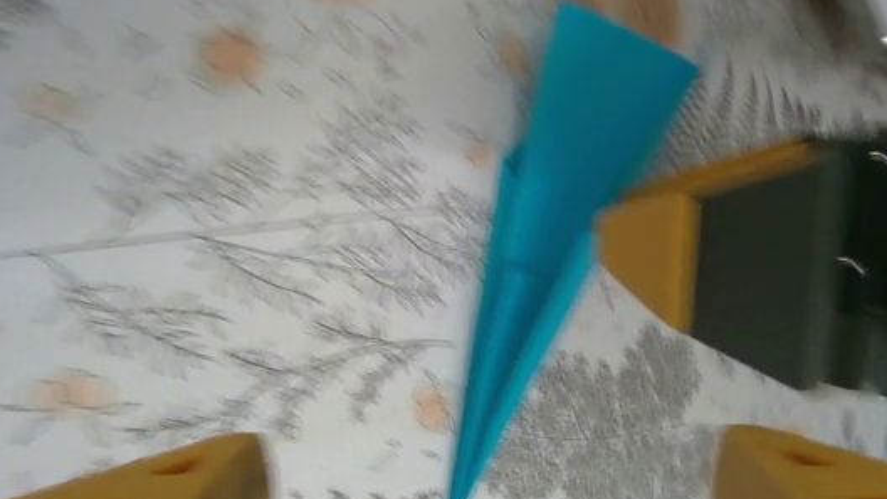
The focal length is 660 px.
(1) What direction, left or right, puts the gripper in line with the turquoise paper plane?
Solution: right
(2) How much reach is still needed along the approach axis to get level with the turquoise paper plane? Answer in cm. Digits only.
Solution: 18.6
